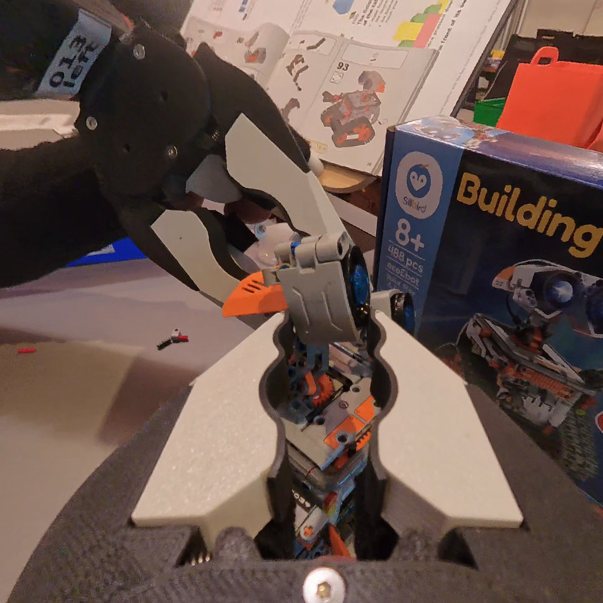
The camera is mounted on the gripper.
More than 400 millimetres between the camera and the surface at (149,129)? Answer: no
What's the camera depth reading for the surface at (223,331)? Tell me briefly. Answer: Close to 430 millimetres.
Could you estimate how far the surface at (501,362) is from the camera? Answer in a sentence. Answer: I'd say 251 millimetres.
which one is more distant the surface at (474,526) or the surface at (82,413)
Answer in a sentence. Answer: The farther one is the surface at (82,413).
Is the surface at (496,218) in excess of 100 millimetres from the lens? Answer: yes
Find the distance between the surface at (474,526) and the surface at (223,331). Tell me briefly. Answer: Close to 394 millimetres.
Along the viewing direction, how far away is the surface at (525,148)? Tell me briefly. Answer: Close to 220 millimetres.
